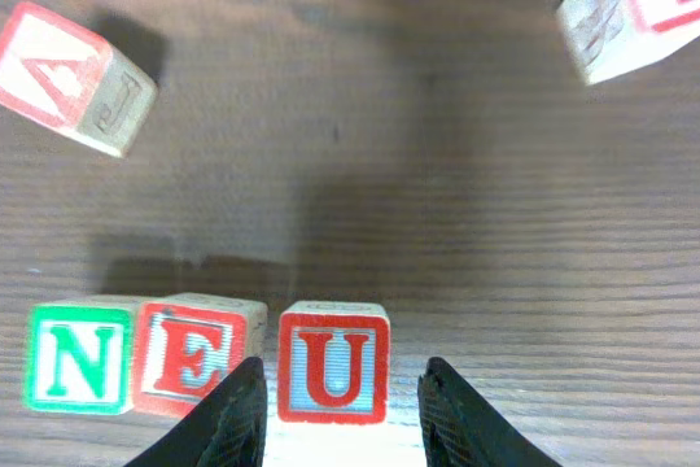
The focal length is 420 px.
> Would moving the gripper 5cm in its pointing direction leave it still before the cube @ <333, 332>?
No.
